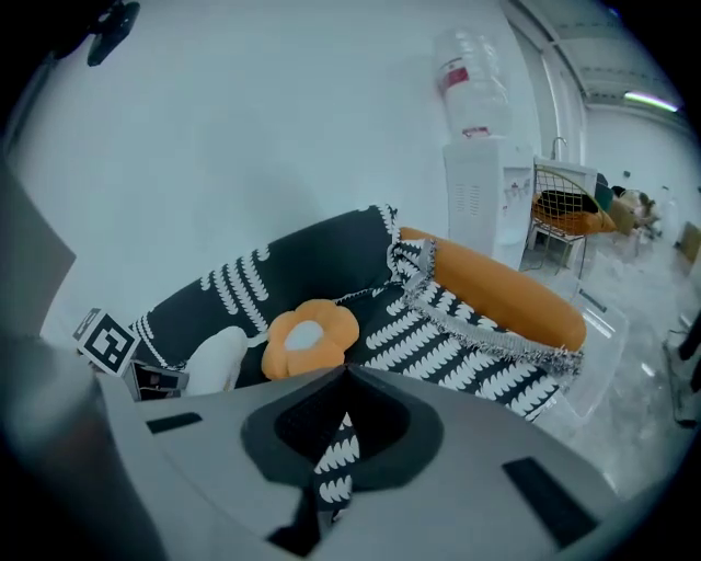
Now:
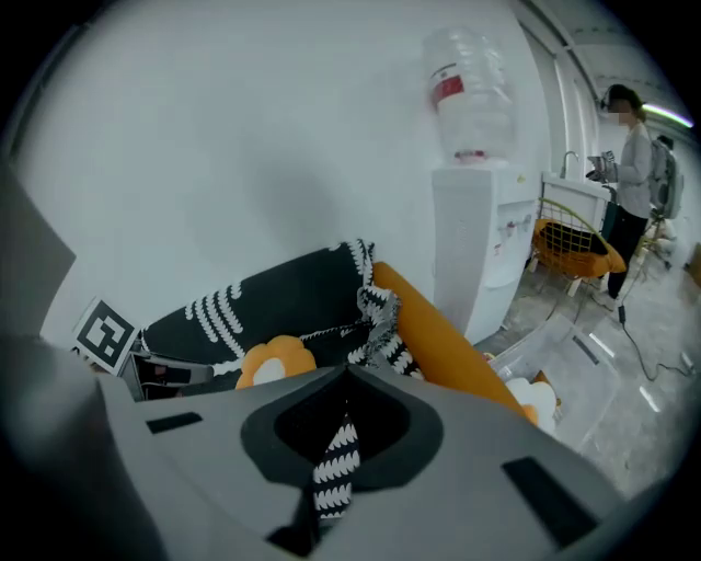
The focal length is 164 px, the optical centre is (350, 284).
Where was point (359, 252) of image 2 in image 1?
[387, 212]
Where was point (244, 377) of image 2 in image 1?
[273, 345]
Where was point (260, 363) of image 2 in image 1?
[290, 328]
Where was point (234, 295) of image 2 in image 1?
[262, 256]
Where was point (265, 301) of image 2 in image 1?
[295, 262]
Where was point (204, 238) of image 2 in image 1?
[230, 200]
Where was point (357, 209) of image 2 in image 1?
[381, 177]
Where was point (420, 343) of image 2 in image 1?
[463, 274]
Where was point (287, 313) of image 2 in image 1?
[318, 275]
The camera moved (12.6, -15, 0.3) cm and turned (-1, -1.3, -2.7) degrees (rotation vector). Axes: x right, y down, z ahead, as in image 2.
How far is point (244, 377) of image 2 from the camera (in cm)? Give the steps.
Match in image 1: (273, 345)
Lens distortion: too large to triangulate
Depth ~ 44.8 cm
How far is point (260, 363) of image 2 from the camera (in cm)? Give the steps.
Match in image 1: (290, 328)
Lens distortion: too large to triangulate
Depth ~ 49.3 cm
